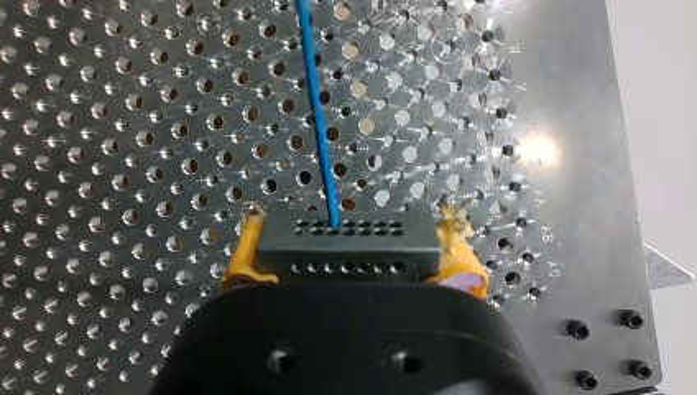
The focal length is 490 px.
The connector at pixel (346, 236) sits 11.3 cm from the camera.
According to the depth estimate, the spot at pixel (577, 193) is 26.6 cm from the camera.
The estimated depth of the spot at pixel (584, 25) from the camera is 25.5 cm.
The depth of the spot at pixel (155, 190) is 27.5 cm.
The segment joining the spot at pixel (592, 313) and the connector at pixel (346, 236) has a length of 21.8 cm.
